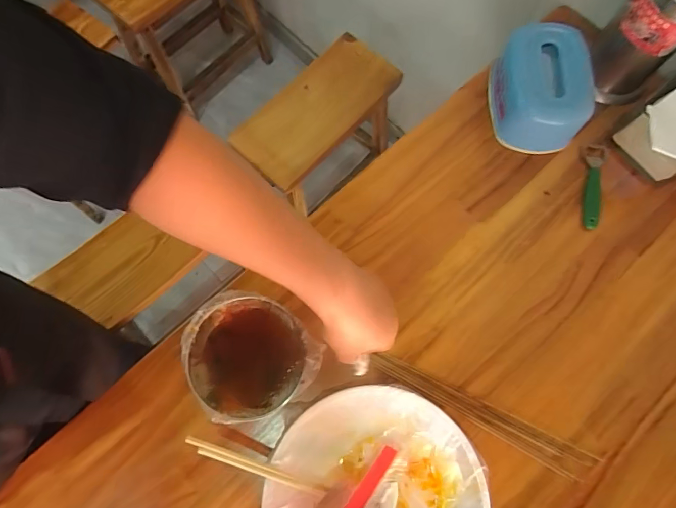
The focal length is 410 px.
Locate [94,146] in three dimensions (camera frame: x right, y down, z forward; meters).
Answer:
(-0.160, -0.071, 0.267)

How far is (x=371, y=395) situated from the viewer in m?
0.488

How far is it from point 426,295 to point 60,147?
0.442 meters

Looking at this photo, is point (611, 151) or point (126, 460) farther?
point (611, 151)

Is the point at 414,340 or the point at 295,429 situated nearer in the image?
the point at 295,429

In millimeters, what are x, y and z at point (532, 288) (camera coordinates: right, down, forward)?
(267, 47, 559)

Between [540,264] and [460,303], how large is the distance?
12.9 cm

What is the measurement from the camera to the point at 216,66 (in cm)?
142.6

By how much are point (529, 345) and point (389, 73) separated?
73.3 cm

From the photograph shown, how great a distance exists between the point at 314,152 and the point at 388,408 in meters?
0.655

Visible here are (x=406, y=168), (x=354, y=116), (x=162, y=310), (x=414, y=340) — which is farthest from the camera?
(x=162, y=310)

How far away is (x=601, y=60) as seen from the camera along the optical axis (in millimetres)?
643

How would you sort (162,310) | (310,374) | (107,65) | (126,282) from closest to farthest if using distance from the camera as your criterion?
(107,65)
(310,374)
(126,282)
(162,310)

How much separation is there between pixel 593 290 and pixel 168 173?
0.550 m

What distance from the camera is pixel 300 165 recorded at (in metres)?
0.969

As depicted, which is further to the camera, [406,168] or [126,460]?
[406,168]

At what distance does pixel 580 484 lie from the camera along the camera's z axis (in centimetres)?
48.7

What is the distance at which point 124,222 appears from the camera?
2.916 ft

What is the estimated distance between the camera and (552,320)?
1.798ft

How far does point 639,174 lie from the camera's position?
608 millimetres

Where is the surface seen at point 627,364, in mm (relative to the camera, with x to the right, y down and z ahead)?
(380, 145, 534)

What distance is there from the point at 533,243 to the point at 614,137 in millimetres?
211

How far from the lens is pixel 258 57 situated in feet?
5.143
